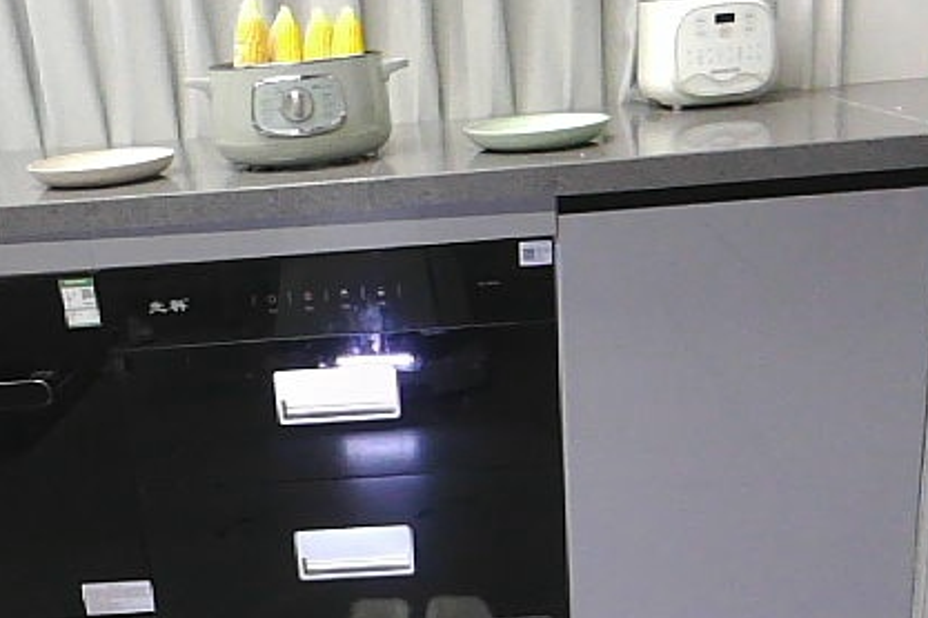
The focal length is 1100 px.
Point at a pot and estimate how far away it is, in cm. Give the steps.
Location: (314, 112)
Opposite edges: (296, 63), (304, 162)
Size in pixels = √((304 - 296)² + (162 - 63)²) = 99 px
Actual size ≈ 12.4 cm
Distance from the camera = focal length × actual size / size in pixels = 1100 × 12.4 / 99 = 137.8 cm
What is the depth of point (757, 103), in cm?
172.4
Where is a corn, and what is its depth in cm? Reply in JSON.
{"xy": [319, 27], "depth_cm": 158.5}
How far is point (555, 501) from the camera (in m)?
1.507
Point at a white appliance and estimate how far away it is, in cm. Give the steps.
Location: (711, 5)
Opposite edges: (639, 6), (775, 6)
Size in pixels = 775 - 639 = 136 px
Actual size ≈ 20.2 cm
Distance from the camera = focal length × actual size / size in pixels = 1100 × 20.2 / 136 = 163.4 cm
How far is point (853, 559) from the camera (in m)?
1.512
